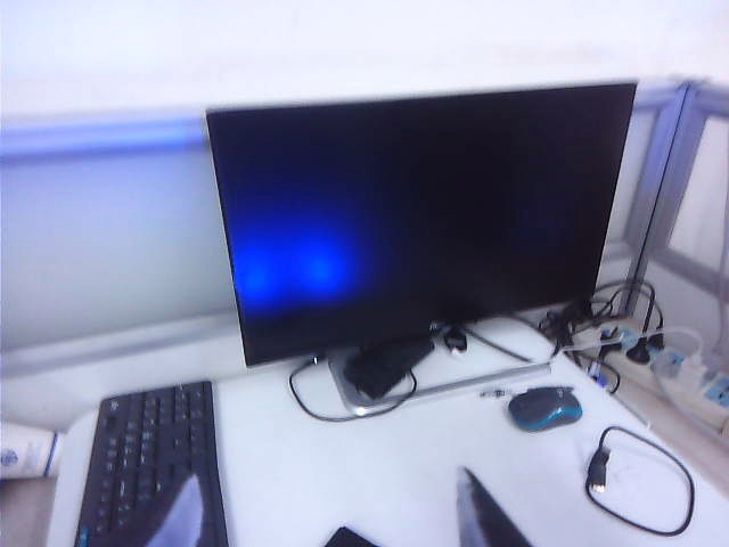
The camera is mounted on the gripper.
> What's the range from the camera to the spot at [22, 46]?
54.6 cm
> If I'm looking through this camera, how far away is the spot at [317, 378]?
77.7 cm
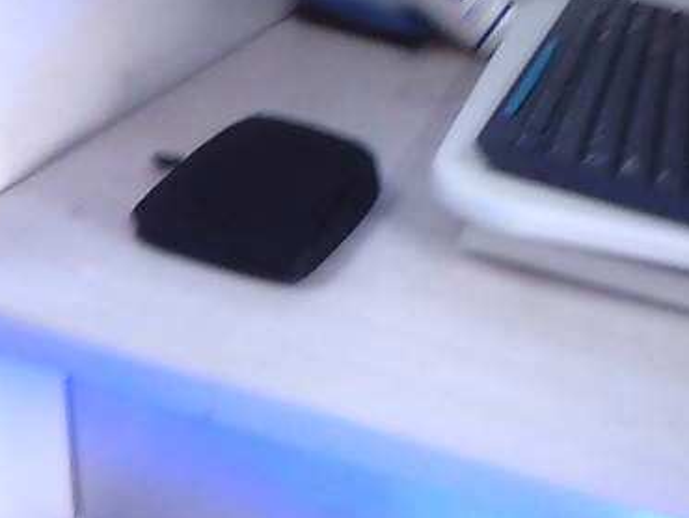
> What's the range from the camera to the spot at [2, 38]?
45.8 cm
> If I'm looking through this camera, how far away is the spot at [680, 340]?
44.0 cm
